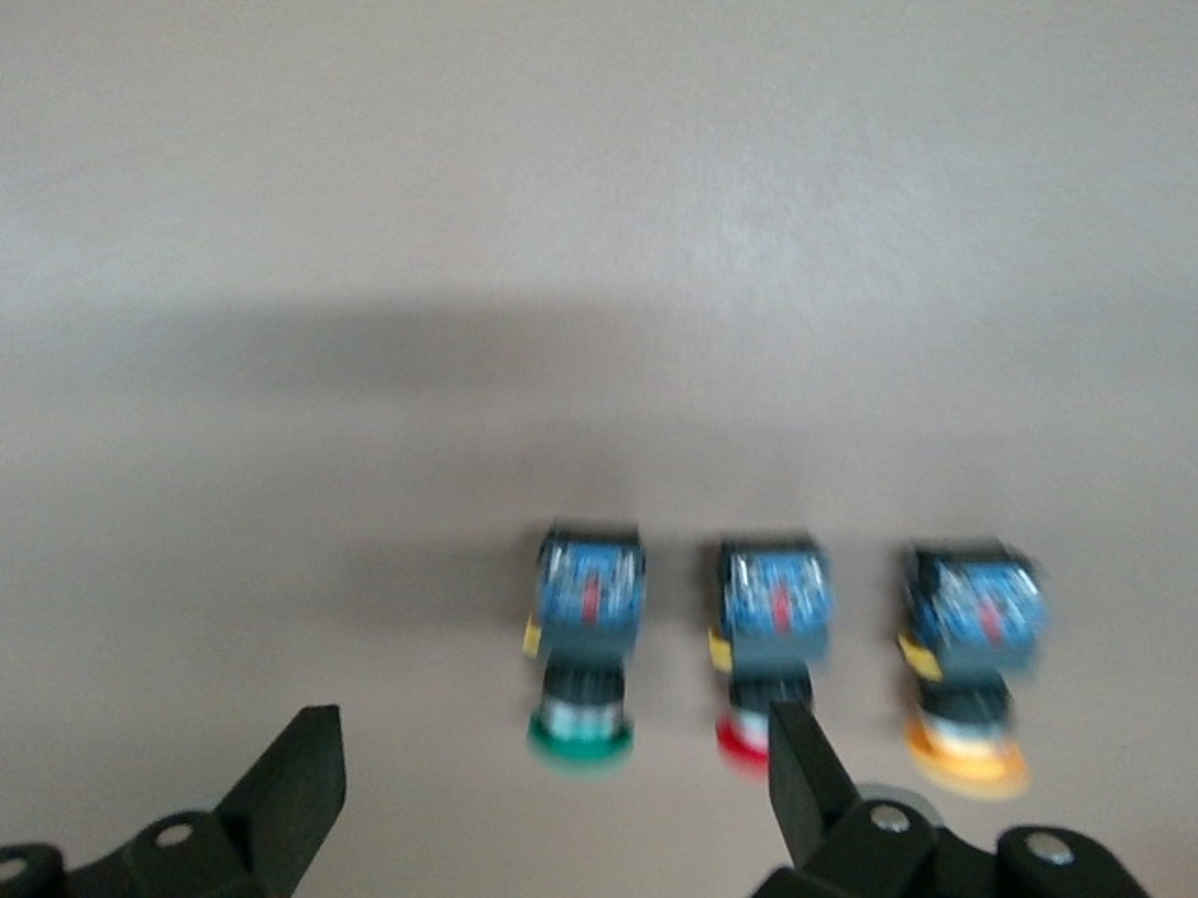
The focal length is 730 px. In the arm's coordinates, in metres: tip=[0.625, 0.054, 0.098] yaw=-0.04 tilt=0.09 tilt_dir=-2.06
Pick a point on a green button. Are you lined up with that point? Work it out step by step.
Green button: pixel (581, 646)
Going straight down, the gripper lands at: (575, 597)
Offset right in the picture ~ 0.002 m
Offset up in the picture ~ -0.018 m
Picture right, in the arm's axes = (cos(yaw), sin(yaw)) = (cos(-0.04), sin(-0.04)) = (0.999, -0.040)
Picture up, in the arm's axes = (-sin(yaw), cos(yaw)) = (0.040, 0.999)
Move = offset right * picture right + offset up * picture up = 0.002 * (0.999, -0.040) + (-0.018) * (0.040, 0.999) = (0.001, -0.018) m
New position = tip + move = (0.625, 0.054) + (0.001, -0.018) = (0.626, 0.036) m
Distance to move = sqrt(0.001**2 + (-0.018)**2) = 0.018 m
Lined up (within 0.02 m)? 0.018 < 0.02, so yes
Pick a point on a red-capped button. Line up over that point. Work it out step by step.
Red-capped button: pixel (768, 646)
Going straight down, the gripper lands at: (575, 597)
Offset right in the picture ~ 0.063 m
Offset up in the picture ~ -0.019 m
Picture right, in the arm's axes = (cos(yaw), sin(yaw)) = (cos(-0.04), sin(-0.04)) = (0.999, -0.040)
Picture up, in the arm's axes = (-sin(yaw), cos(yaw)) = (0.040, 0.999)
Move = offset right * picture right + offset up * picture up = 0.063 * (0.999, -0.040) + (-0.019) * (0.040, 0.999) = (0.062, -0.022) m
New position = tip + move = (0.625, 0.054) + (0.062, -0.022) = (0.687, 0.032) m
Distance to move = sqrt(0.062**2 + (-0.022)**2) = 0.066 m
Already lined up (within 0.02 m)? 0.066 >= 0.02, so no
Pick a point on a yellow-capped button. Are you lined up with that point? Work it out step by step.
Yellow-capped button: pixel (970, 655)
Going straight down, the gripper lands at: (575, 597)
Offset right in the picture ~ 0.129 m
Offset up in the picture ~ -0.022 m
Picture right, in the arm's axes = (cos(yaw), sin(yaw)) = (cos(-0.04), sin(-0.04)) = (0.999, -0.040)
Picture up, in the arm's axes = (-sin(yaw), cos(yaw)) = (0.040, 0.999)
Move = offset right * picture right + offset up * picture up = 0.129 * (0.999, -0.040) + (-0.022) * (0.040, 0.999) = (0.128, -0.027) m
New position = tip + move = (0.625, 0.054) + (0.128, -0.027) = (0.753, 0.027) m
Distance to move = sqrt(0.128**2 + (-0.027)**2) = 0.131 m
Lined up (within 0.02 m)? 0.131 >= 0.02, so no
